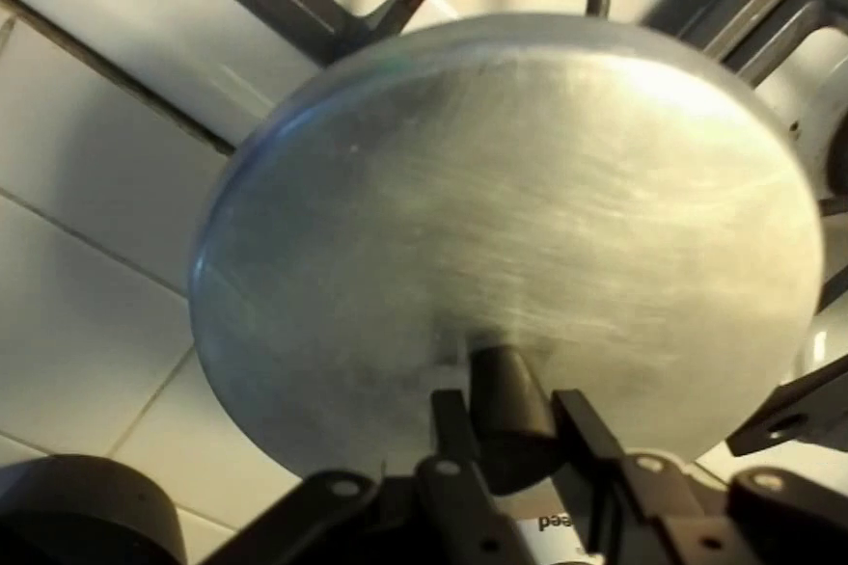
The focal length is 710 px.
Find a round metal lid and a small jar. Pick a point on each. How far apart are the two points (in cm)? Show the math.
Round metal lid: pixel (515, 194), depth ≈ 14.7 cm
Small jar: pixel (548, 539), depth ≈ 34.8 cm
Gap across the image ≈ 13.6 cm
Depth gap = 34.8 - 14.7 = 20.1 cm
Distance = √(gap across the image² + depth gap²) = √(13.6² + 20.1²) = 24.3 cm
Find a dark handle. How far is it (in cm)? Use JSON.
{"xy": [833, 406], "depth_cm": 28.1}
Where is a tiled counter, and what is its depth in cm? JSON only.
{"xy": [52, 309], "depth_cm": 29.1}
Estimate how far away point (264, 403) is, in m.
0.19
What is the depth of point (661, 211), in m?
0.15
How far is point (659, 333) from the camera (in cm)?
17.2
